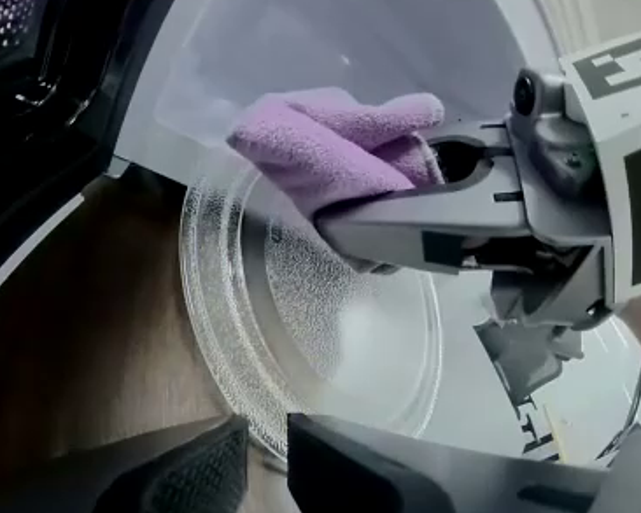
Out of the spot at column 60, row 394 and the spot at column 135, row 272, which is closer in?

the spot at column 60, row 394

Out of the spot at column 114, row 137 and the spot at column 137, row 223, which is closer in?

the spot at column 114, row 137

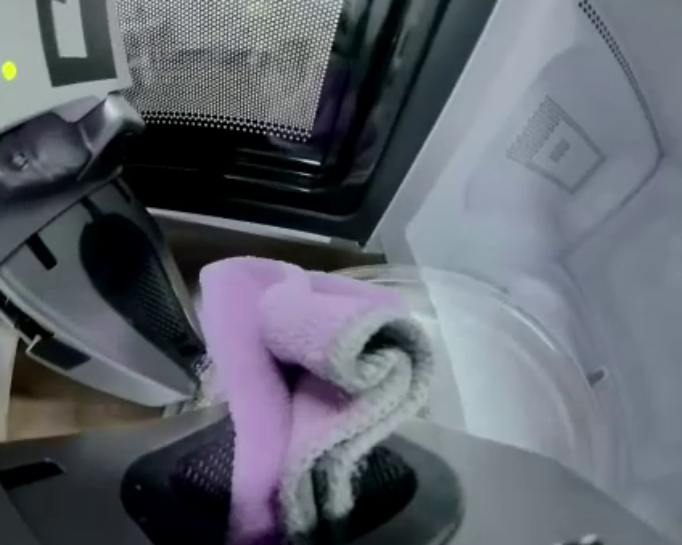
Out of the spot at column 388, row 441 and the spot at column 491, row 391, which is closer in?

the spot at column 388, row 441

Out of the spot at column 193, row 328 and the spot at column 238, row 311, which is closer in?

the spot at column 238, row 311

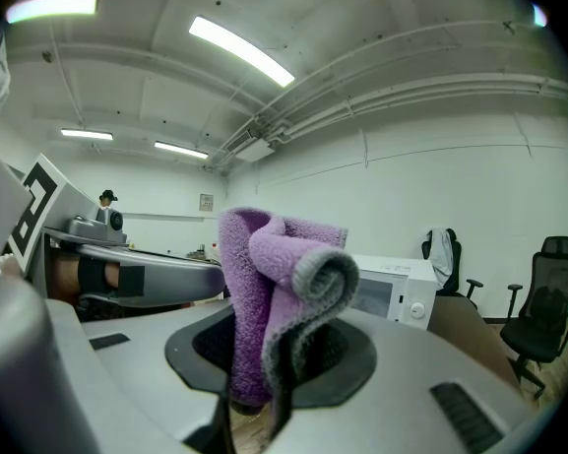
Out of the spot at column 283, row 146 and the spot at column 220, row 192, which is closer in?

the spot at column 283, row 146

